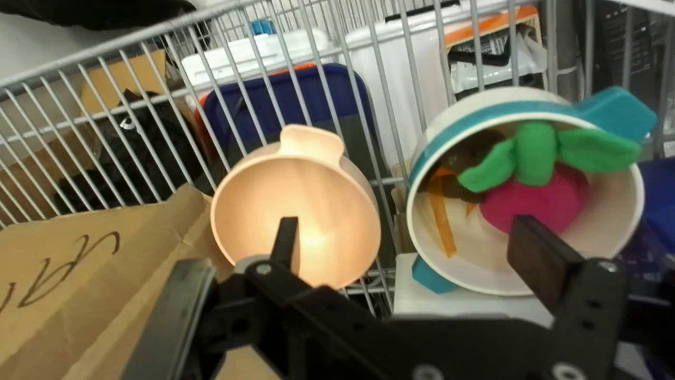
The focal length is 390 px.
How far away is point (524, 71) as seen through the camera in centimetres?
55.5

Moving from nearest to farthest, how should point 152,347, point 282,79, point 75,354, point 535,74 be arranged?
point 152,347 → point 75,354 → point 535,74 → point 282,79

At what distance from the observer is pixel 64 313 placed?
213mm

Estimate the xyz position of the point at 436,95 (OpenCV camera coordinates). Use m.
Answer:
(0.172, -0.163, 0.666)

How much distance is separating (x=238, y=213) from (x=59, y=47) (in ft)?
2.459

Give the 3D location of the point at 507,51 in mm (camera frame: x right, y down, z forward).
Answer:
(243, -197, 551)

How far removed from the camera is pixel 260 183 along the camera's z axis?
0.919 feet

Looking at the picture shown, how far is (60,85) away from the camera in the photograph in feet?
2.401

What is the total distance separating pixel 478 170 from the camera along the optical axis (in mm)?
223

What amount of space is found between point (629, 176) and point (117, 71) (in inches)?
33.10

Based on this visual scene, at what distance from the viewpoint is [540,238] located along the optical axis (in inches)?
5.32

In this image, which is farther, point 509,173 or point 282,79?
point 282,79

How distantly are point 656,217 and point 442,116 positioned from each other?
129 mm

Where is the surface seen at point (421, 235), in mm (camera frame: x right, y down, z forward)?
(55, 29, 249)

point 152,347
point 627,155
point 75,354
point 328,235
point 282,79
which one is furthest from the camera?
point 282,79

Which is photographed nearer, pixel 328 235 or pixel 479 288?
pixel 479 288

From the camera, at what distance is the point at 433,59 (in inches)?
24.98

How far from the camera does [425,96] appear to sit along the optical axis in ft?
2.209

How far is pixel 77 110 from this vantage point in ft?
2.509

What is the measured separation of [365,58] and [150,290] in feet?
1.701

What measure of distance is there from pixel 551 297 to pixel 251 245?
221 millimetres

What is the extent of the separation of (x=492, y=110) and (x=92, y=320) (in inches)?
10.05

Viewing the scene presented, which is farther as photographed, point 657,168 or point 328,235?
point 328,235
